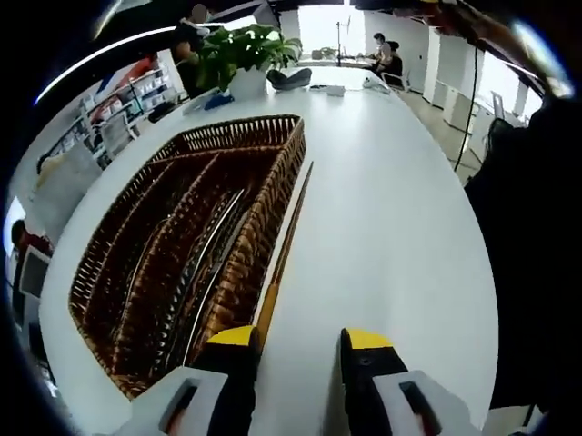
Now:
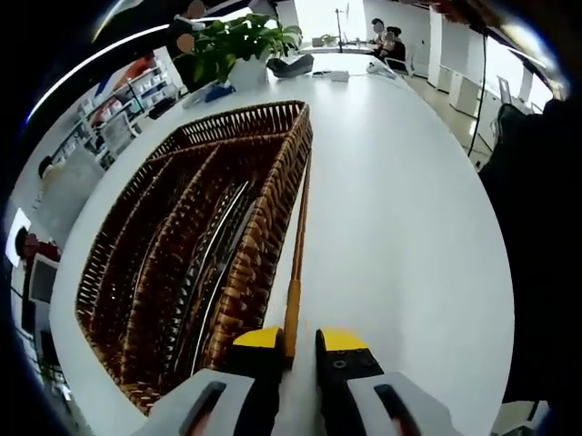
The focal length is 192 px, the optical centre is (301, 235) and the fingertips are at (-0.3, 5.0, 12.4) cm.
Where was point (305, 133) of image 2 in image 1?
[298, 147]
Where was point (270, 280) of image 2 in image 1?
[261, 281]
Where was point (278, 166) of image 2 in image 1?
[273, 176]
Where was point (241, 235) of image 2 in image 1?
[236, 236]
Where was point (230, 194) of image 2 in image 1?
[226, 201]
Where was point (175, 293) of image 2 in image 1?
[170, 291]
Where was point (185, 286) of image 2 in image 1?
[180, 285]
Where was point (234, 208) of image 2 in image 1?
[229, 213]
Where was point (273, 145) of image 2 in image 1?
[268, 156]
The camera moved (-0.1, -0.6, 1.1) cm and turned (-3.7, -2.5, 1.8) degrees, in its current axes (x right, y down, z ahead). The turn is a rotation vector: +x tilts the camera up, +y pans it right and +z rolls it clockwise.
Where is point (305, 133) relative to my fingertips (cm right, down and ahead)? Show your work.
In image 1: (298, 147)
Lens distortion: small
With the camera's turn undone = (298, 147) rotated by (3.7, 2.5, -1.8) degrees = (303, 132)
Shift in x = 303 - 305 = -2 px, too small to triangulate
Estimated depth ≈ 19.8 cm
Right of the camera ≈ 0.4 cm
Down from the camera ≈ -11.6 cm
Offset = (right, down, depth) - fingertips = (0.4, -11.6, 19.8) - (-0.3, 5.0, 12.4) = (0.7, -16.6, 7.4) cm
If I closed now, would that point be between the fingertips? no
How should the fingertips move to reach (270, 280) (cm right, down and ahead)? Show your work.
In image 1: (261, 281)
Lens distortion: small
With the camera's turn undone = (261, 281) rotated by (3.7, 2.5, -1.8) degrees = (271, 269)
Shift in y = 269 - 280 = -11 px
Pixels from centre = 269 - 235 = 34 px
Depth = (focal length * move down - pixels from centre * move ahead) / shift = (192 * (-0.6) - 34 * 1.1) / (-11) = (-115.2 - 37.4) / (-11) = -152.6 / (-11) = 13.9 cm
Right of the camera = (x - centre x) * depth / focal length = (270 - 301) * 13.9 / 192 = -2.2 cm
Down from the camera = (y - centre y) * depth / focal length = (280 - 235) * 13.9 / 192 = 3.3 cm
Offset = (right, down, depth) - fingertips = (-2.2, 3.3, 13.9) - (-0.3, 5.0, 12.4) = (-1.9, -1.7, 1.5) cm
If I closed now, would that point be between the fingertips? maybe
